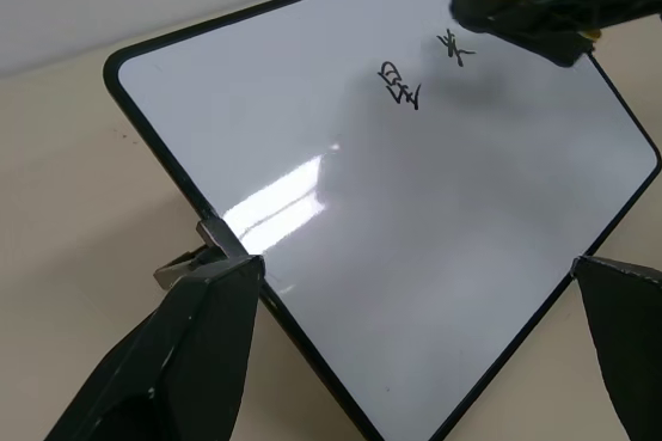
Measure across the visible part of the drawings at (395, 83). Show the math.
Physical span ≈ 2.4 cm
Edges: (380, 71), (418, 101)
Span in pixels = √((418 − 380)² + (101 − 71)²) = 48 px
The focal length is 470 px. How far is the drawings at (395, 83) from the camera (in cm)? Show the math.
Depth = focal length × physical span / span in pixels = 470 × 2.4 / 48 = 23.5 cm
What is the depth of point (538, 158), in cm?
26.5
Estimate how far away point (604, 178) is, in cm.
28.5
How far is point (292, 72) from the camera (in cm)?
21.1
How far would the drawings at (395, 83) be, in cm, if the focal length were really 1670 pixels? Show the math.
Depth = focal length × physical span / span in pixels = 1670 × 2.4 / 48 = 83.5 cm
